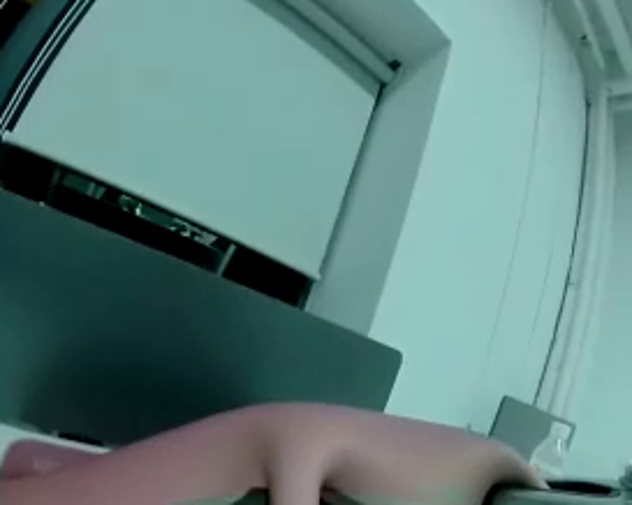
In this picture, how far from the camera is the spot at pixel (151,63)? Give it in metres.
0.608 metres
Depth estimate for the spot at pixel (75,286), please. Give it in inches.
12.5 inches
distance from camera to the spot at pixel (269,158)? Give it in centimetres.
75.0 centimetres
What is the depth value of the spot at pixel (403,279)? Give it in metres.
0.696 metres
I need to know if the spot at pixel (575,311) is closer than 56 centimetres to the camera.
no
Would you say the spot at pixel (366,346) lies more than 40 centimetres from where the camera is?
yes
